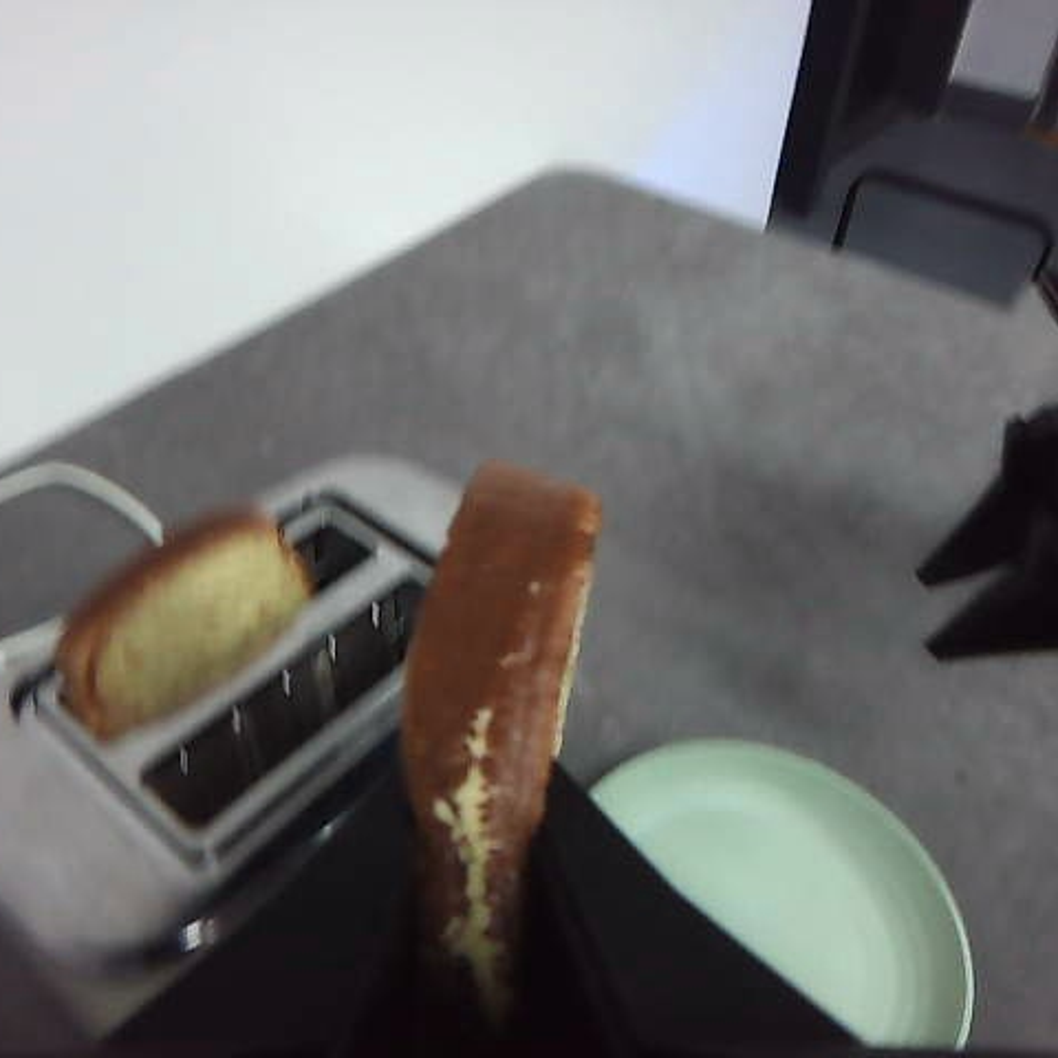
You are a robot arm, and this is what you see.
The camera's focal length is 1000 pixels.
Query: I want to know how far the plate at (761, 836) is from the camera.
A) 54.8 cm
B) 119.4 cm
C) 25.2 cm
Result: A)
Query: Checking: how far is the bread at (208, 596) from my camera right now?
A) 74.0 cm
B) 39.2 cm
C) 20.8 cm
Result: B)
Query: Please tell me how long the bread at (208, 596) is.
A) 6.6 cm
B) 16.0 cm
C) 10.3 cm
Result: C)
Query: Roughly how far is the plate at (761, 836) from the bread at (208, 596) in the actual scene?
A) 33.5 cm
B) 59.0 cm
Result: A)
